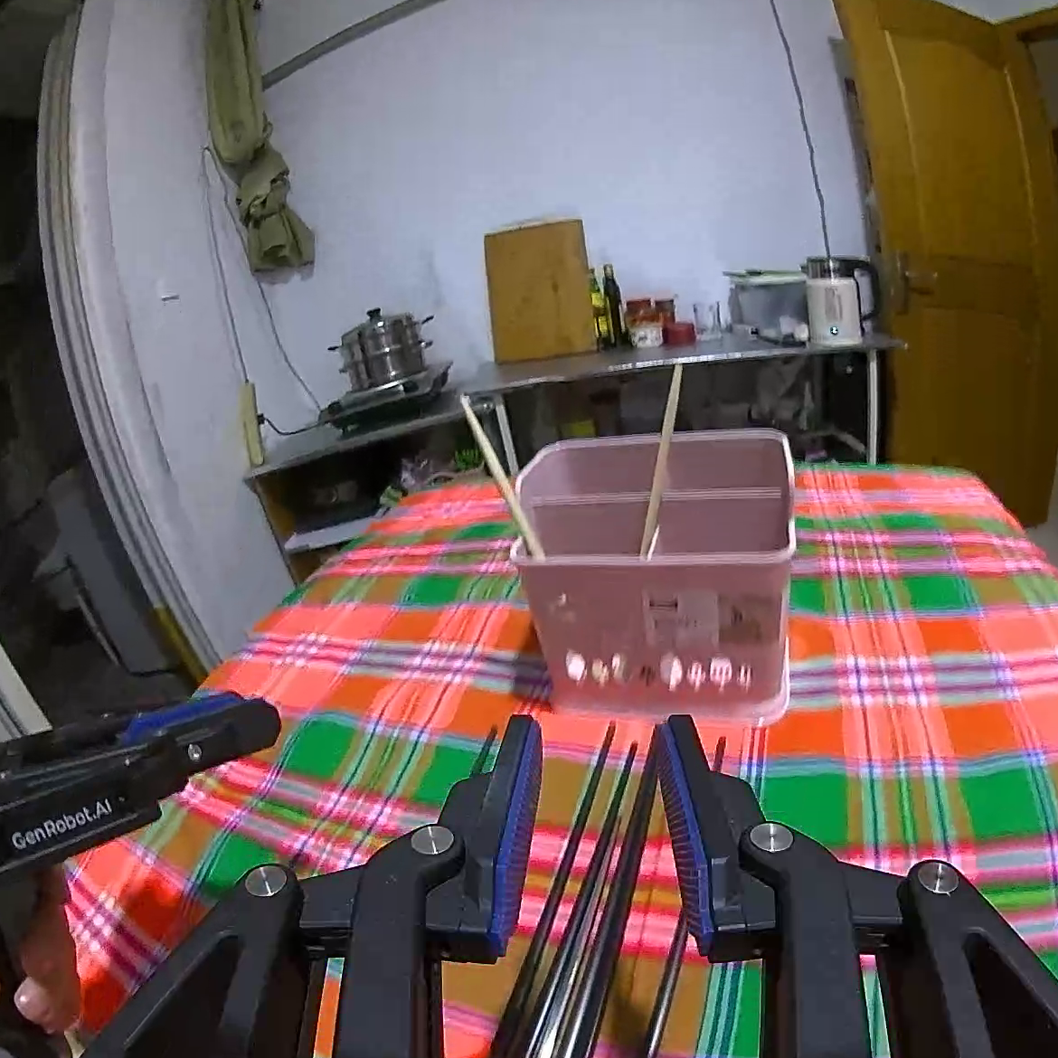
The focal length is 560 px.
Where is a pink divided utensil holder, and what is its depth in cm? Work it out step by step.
Location: (682, 628)
Endpoints: (516, 564), (789, 576)
Size in the image = sqrt((789 - 516)**2 + (576 - 564)**2) = 273 px
True size ~ 13.9 cm
Distance from the camera = focal length * true size / size in the image = 560 * 13.9 / 273 = 28.5 cm
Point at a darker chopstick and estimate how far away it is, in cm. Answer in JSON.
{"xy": [501, 1049], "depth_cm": 17.1}
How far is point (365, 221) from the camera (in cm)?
139.8
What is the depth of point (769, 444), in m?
0.307
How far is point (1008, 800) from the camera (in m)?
0.213
